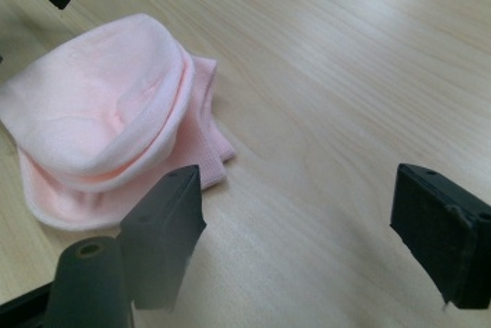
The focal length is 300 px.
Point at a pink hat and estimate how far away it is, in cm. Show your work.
Location: (103, 108)
Endpoints: (21, 161), (210, 83)
Size in pixels = sqrt((210 - 21)**2 + (161 - 83)**2) = 204 px
Physical size ~ 8.5 cm
Depth = focal length * physical size / size in pixels = 300 * 8.5 / 204 = 12.5 cm
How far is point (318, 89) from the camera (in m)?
0.17
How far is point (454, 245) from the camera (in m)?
0.07
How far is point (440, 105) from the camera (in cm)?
16.6
